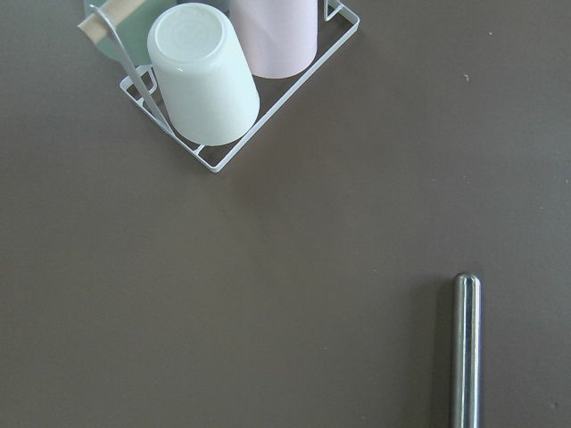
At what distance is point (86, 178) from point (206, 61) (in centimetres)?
21.6

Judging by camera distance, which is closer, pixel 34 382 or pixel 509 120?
pixel 34 382

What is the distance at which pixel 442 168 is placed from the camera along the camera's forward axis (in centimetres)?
42.5

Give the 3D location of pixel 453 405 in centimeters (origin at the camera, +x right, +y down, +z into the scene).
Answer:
(15.2, 17.1, 37.5)

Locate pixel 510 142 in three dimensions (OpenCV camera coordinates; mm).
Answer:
(235, -78, 434)

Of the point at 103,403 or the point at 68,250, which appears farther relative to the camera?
the point at 68,250

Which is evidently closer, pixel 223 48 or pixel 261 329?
pixel 223 48

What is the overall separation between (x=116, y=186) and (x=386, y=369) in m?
0.313

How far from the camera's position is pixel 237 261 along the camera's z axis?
39.9cm

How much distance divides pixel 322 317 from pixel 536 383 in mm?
209

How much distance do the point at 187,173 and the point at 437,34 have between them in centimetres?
31.1

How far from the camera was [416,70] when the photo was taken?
0.447m

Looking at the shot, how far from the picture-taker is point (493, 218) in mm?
417

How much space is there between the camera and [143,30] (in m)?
0.303

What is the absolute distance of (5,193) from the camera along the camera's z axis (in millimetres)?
404

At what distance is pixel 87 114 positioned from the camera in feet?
1.387

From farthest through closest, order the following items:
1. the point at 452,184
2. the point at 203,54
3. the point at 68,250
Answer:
the point at 452,184 > the point at 68,250 > the point at 203,54

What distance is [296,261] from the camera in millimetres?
401

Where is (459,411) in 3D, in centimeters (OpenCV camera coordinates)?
(15.5, 17.5, 37.1)

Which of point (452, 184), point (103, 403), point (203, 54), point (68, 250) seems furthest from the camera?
point (452, 184)

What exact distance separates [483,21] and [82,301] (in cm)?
51.2

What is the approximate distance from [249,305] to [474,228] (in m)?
0.235

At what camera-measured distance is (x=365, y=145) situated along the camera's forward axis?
0.427m
